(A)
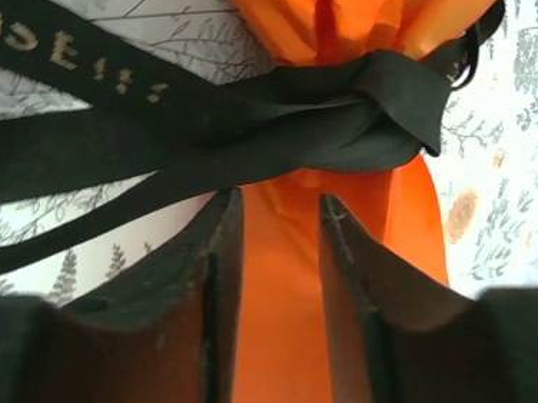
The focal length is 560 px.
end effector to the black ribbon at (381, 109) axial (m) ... 0.030
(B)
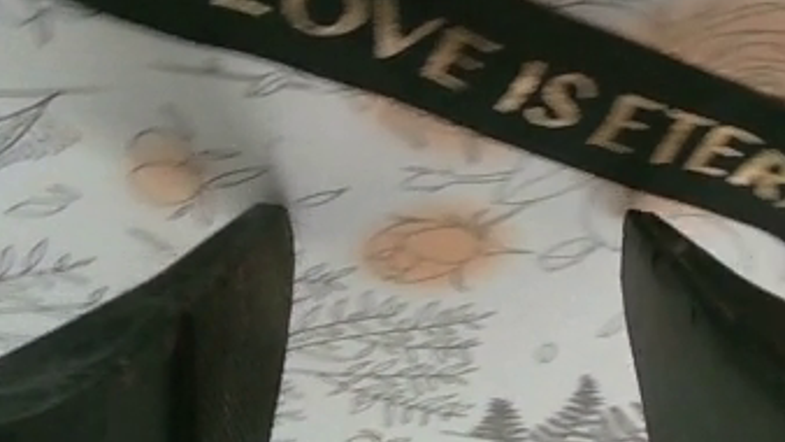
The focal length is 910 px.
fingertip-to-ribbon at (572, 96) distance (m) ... 0.030
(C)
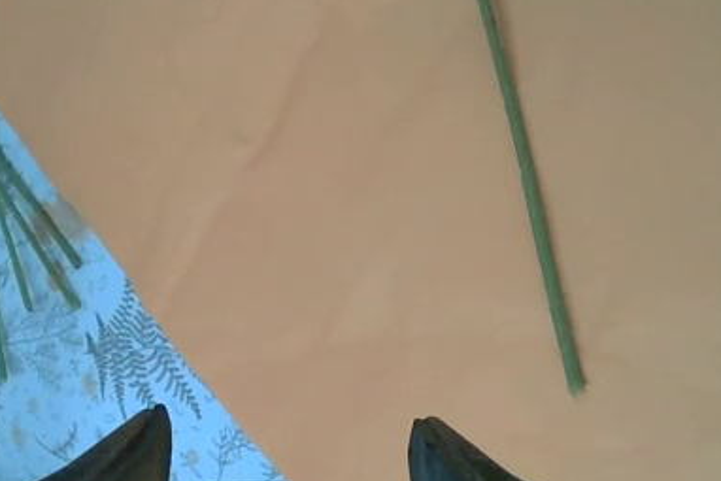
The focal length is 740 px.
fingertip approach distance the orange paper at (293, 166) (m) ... 0.227
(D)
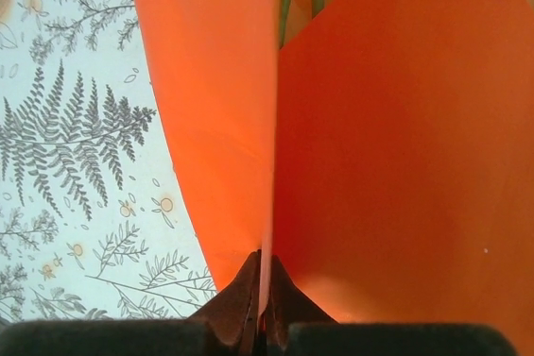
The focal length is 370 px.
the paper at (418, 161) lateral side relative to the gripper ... right
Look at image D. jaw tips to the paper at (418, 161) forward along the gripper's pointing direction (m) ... 0.028
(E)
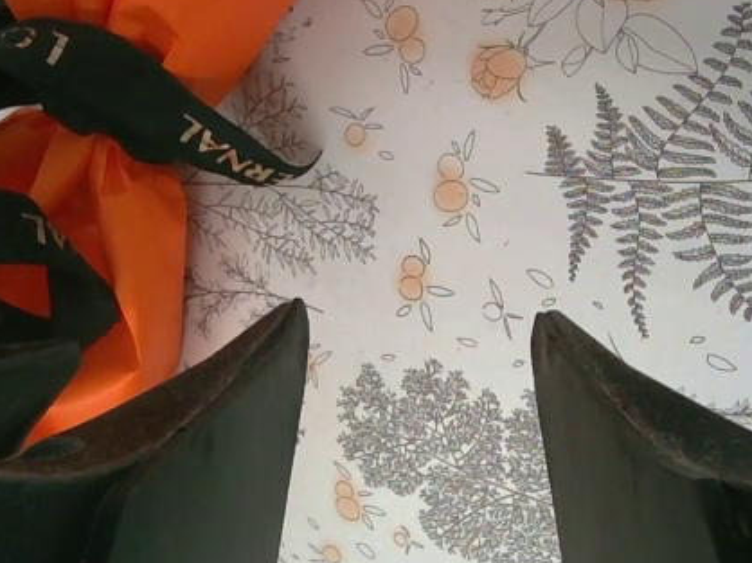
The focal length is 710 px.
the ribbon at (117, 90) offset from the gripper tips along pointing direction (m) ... 0.092
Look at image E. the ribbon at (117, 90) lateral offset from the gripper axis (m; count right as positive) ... -0.094
